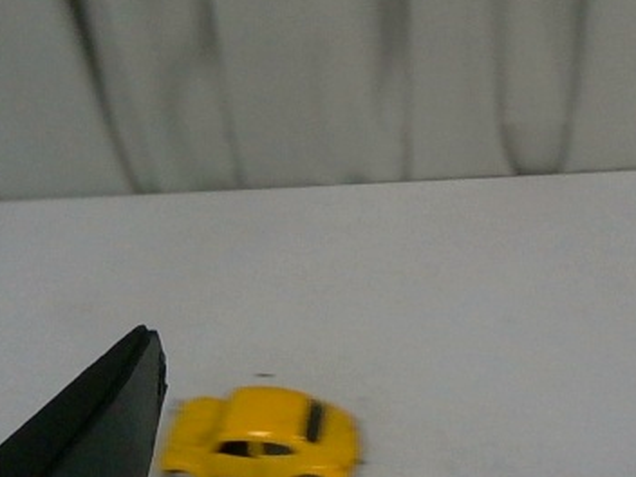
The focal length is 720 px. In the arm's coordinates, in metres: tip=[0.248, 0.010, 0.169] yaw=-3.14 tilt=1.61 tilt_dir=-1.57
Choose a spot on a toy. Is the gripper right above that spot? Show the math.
Toy: pixel (259, 441)
Going straight down, the gripper lands: below the image
Error right in the image ≈ -0.074 m
Error up in the image ≈ 0.174 m
Image right, in the arm's axes = (cos(yaw), sin(yaw)) = (cos(-3.14), sin(-3.14)) = (-1.000, -0.002)
Image up, in the arm's axes = (-sin(yaw), cos(yaw)) = (0.002, -1.000)
Move = error right × image right + error up × image up = -0.074 × (-1.000, -0.002) + 0.174 × (0.002, -1.000) = (0.074, -0.174) m
Target = tip + move = (0.248, 0.010) + (0.074, -0.174) = (0.322, -0.164) m
Length of the move = √(0.074² + (-0.174)²) = 0.189 m
Lined up (within 0.02 m)? 0.189 ≥ 0.02, so no
